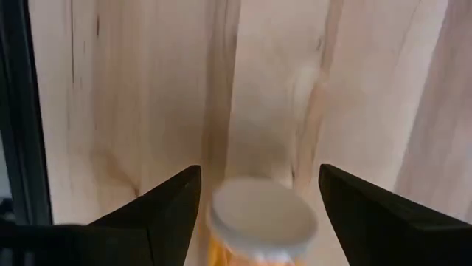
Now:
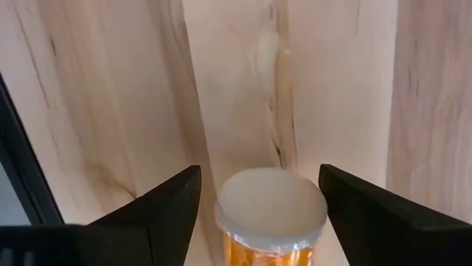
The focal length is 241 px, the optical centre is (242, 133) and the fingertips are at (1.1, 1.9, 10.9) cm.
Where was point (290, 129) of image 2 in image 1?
[310, 156]
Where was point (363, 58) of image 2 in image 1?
[390, 107]
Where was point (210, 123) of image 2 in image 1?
[235, 133]
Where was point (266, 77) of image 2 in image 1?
[300, 103]
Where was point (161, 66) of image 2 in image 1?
[202, 70]
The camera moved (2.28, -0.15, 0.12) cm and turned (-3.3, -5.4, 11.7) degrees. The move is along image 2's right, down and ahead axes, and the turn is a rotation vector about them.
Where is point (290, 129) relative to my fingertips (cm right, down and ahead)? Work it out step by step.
In image 1: (310, 156)
Lens distortion: small
With the camera's turn undone = (310, 156) rotated by (3.3, 5.4, -11.7) degrees = (337, 126)
Parallax in x = 337 - 290 = 47 px
Pixels from centre = 337 - 242 = 95 px
Depth = (focal length * move right - pixels from centre * move ahead) / parallax = (241 * 2.28 - 95 * 0.12) / 47 = (549.48 - 11.4) / 47 = 538.08 / 47 = 11.4 cm
Right of the camera = (x - centre x) * depth / focal length = (290 - 242) * 11.4 / 241 = 2.3 cm
Down from the camera = (y - centre y) * depth / focal length = (129 - 133) * 11.4 / 241 = -0.2 cm
Offset = (right, down, depth) - fingertips = (2.3, -0.2, 11.4) - (1.1, 1.9, 10.9) = (1.2, -2.1, 0.5) cm
Would the fingertips close on that exact spot? maybe
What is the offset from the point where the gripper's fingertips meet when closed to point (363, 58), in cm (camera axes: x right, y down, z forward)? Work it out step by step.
In image 1: (390, 107)
Lens distortion: small
With the camera's turn undone = (390, 107) rotated by (3.3, 5.4, -11.7) degrees = (414, 56)
Parallax in x = 414 - 363 = 51 px
Pixels from centre = 414 - 242 = 172 px
Depth = (focal length * move right - pixels from centre * move ahead) / parallax = (241 * 2.28 - 172 * 0.12) / 51 = (549.48 - 20.64) / 51 = 528.84 / 51 = 10.4 cm
Right of the camera = (x - centre x) * depth / focal length = (363 - 242) * 10.4 / 241 = 5.2 cm
Down from the camera = (y - centre y) * depth / focal length = (58 - 133) * 10.4 / 241 = -3.2 cm
Offset = (right, down, depth) - fingertips = (5.2, -3.2, 10.4) - (1.1, 1.9, 10.9) = (4.1, -5.1, -0.5) cm
Would the fingertips close on that exact spot? no
